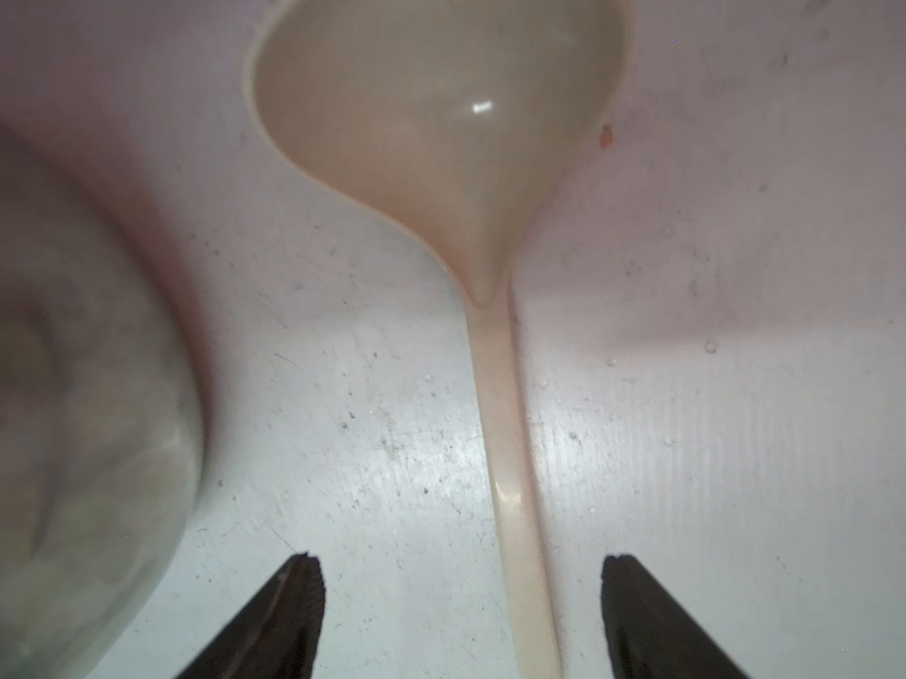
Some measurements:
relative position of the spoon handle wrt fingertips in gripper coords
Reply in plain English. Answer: It's 0.01 m to the right, 0.03 m up and 0.08 m forward.
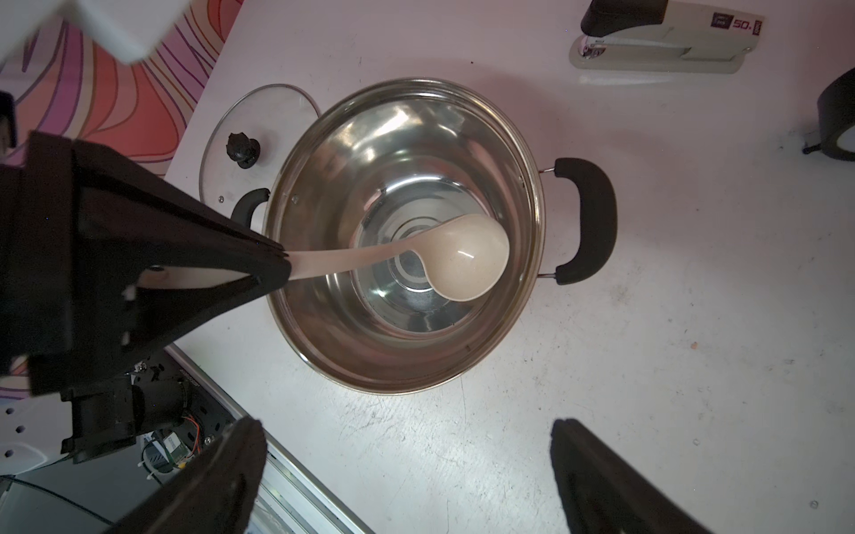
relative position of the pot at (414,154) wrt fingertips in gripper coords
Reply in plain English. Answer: It's 0.00 m to the left, 0.04 m up and 0.30 m forward.
